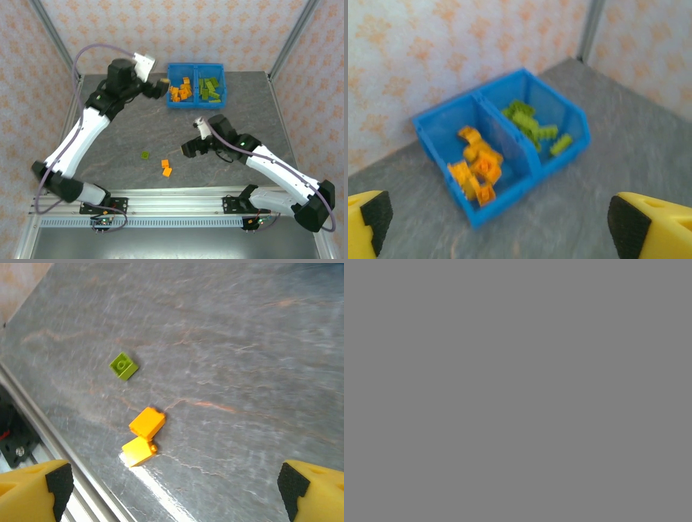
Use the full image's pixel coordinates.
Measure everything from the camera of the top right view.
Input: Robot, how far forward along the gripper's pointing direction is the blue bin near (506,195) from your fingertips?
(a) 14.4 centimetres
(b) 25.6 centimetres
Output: (b)
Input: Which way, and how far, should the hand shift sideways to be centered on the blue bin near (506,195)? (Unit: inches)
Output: right 0.5 inches
